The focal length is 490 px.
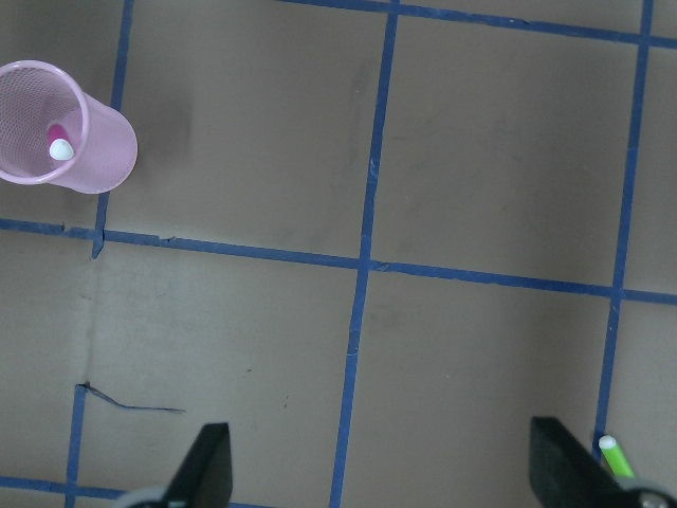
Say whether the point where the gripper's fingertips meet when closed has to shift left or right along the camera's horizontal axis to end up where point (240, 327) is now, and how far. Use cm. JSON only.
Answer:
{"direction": "left", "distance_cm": 10.5}

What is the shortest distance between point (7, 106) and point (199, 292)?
0.21 m

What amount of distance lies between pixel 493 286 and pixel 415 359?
10.0cm

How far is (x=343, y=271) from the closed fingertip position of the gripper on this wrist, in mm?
301

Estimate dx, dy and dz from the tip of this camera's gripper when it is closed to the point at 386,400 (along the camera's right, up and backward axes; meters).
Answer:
(0.031, -0.079, -0.299)

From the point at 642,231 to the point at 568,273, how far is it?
3.16 inches

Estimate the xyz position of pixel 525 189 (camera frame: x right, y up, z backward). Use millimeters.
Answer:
(172, 60, -458)

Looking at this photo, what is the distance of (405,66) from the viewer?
1.498 feet

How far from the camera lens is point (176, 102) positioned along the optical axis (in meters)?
0.46

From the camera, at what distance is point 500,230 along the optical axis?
458 mm

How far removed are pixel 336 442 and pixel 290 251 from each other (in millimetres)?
184

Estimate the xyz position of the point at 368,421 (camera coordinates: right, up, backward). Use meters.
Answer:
(0.026, -0.156, -0.459)

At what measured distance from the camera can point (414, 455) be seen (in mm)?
459

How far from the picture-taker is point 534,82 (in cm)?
45.7

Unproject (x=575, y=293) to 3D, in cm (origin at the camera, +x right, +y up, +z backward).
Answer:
(21.9, -3.7, -45.9)

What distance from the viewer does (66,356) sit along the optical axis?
45.7 cm

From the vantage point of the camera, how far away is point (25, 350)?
457mm

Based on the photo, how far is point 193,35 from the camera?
456mm

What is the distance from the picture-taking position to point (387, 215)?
0.46 m

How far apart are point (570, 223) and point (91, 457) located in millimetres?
498

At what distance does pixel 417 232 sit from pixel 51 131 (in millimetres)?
339

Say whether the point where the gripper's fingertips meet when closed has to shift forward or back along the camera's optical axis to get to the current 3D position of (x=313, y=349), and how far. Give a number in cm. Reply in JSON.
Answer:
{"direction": "forward", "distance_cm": 29.8}
